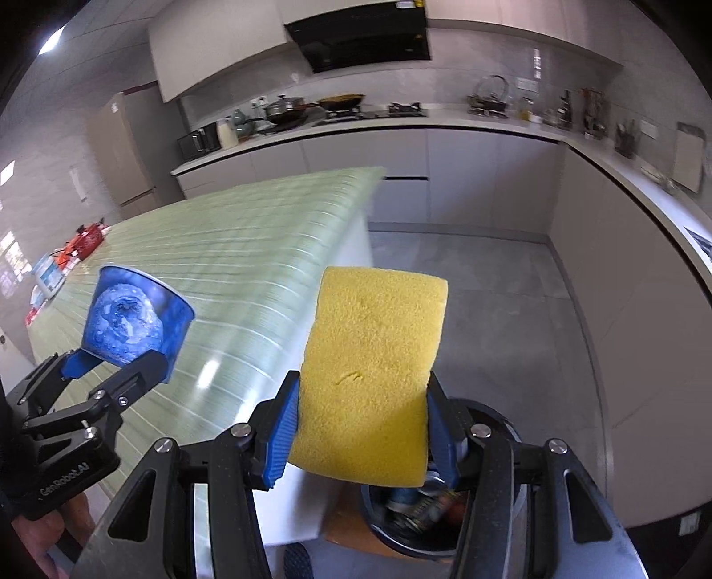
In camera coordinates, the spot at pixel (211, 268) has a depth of 0.35 m.
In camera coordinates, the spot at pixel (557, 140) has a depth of 1.04 m.
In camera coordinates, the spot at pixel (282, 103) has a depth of 1.50 m.
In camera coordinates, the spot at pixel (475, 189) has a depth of 1.45 m.
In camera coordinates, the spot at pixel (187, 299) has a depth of 0.31 m.
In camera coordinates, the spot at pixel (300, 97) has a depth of 1.53 m.
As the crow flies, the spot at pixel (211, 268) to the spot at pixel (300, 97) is 1.88 m.
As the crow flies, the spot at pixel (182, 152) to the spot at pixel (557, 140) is 2.85 m.
